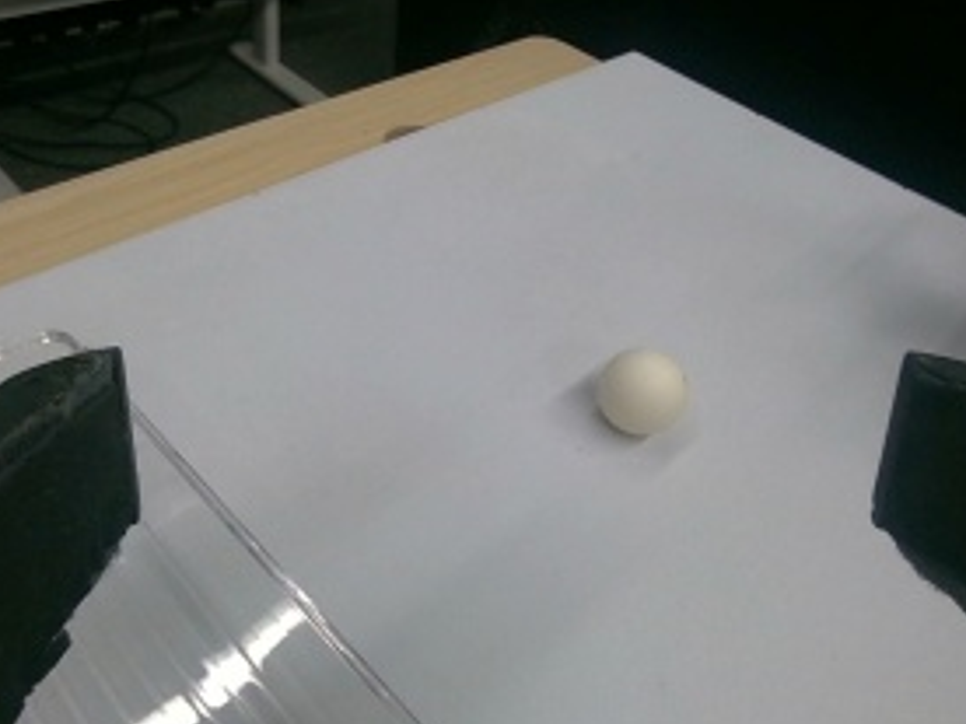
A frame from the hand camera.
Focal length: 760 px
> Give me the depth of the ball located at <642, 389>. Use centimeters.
33.8 centimeters
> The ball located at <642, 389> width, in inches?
1.4 inches
